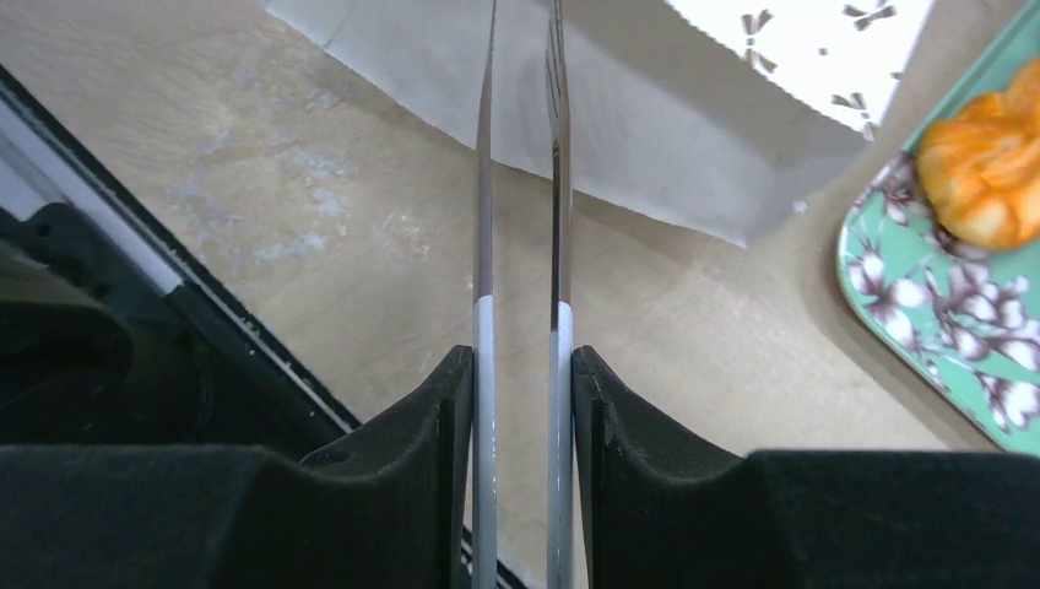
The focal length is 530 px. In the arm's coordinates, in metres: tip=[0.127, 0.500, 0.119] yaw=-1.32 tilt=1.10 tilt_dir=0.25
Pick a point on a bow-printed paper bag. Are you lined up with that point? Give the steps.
Bow-printed paper bag: at (731, 92)
Going straight down, the gripper lands at: (525, 379)
Offset right in the picture ≈ 0.064 m
Offset up in the picture ≈ 0.081 m
Picture right, in the arm's axes = (cos(yaw), sin(yaw)) = (cos(-1.32), sin(-1.32)) = (0.248, -0.969)
Picture up, in the arm's axes = (-sin(yaw), cos(yaw)) = (0.969, 0.248)
Move = offset right · picture right + offset up · picture up = 0.064 · (0.248, -0.969) + 0.081 · (0.969, 0.248) = (0.094, -0.042) m
New position = tip + move = (0.127, 0.500) + (0.094, -0.042) = (0.221, 0.458) m
Length of the move = √(0.094² + (-0.042)²) = 0.103 m
Lined up (within 0.02 m)? 0.103 ≥ 0.02, so no
